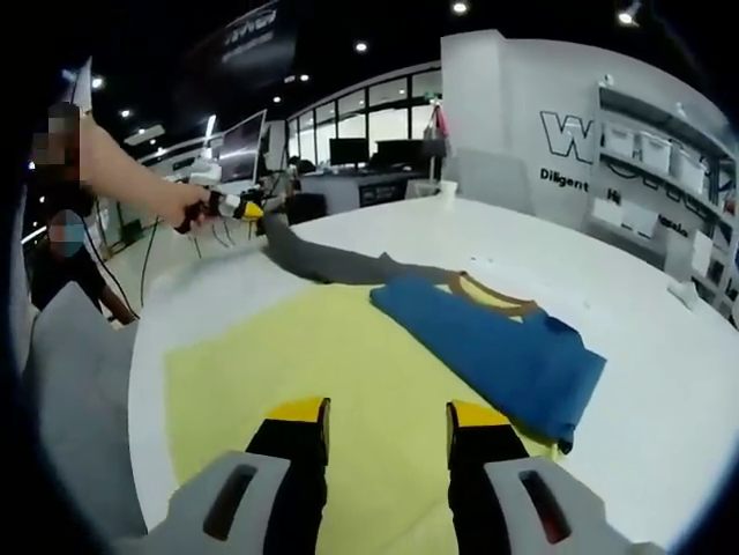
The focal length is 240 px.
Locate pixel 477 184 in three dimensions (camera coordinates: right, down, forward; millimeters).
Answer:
(450, -505, 1038)

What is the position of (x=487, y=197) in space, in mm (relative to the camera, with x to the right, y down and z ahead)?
(508, -450, 1057)

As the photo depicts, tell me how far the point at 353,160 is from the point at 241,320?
2.899 meters

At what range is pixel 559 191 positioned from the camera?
1.795m

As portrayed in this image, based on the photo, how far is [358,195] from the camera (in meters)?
2.127

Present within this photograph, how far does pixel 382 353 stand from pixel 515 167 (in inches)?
51.58

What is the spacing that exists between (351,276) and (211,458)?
0.306 meters

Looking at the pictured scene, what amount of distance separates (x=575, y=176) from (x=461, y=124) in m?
1.284

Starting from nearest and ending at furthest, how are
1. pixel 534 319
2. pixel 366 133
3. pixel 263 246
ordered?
pixel 534 319 < pixel 263 246 < pixel 366 133

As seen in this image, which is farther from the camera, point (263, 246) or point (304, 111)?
point (304, 111)

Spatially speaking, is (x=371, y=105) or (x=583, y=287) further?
(x=371, y=105)

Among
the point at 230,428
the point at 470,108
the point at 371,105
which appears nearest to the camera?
the point at 230,428

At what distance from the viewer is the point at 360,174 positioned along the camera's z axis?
2.167 meters

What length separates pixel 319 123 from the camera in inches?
181.29

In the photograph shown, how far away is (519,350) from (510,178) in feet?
3.898

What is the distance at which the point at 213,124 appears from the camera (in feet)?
11.966

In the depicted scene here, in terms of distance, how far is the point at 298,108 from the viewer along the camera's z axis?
445.8 centimetres

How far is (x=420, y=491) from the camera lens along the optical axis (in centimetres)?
12.4

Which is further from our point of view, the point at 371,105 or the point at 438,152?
the point at 371,105

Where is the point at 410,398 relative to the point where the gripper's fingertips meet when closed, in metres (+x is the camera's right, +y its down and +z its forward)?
(0.012, 0.038, 0.068)

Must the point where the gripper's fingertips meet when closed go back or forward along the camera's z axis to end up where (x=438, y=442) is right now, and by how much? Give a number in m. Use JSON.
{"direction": "forward", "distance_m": 0.030}

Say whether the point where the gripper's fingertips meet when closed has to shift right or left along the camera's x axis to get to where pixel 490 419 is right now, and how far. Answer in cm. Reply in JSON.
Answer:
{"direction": "right", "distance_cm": 3.2}

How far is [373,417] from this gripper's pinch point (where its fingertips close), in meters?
0.074

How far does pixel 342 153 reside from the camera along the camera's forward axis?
2.554 meters

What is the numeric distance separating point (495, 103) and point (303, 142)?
16.824 ft

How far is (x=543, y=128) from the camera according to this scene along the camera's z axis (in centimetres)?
162.6

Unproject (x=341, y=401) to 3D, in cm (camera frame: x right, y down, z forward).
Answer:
(-3.6, 9.7, 19.3)
